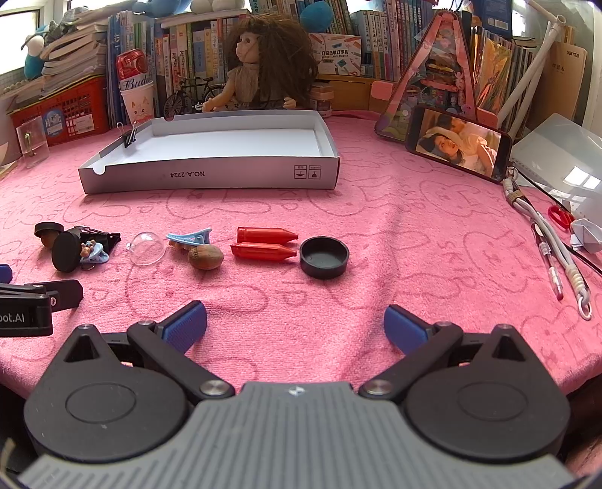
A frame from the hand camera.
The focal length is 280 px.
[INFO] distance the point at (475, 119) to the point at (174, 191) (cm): 43.7
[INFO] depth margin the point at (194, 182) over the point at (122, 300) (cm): 11.1
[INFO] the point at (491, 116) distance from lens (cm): 35.2
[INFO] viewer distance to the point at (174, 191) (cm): 27.2
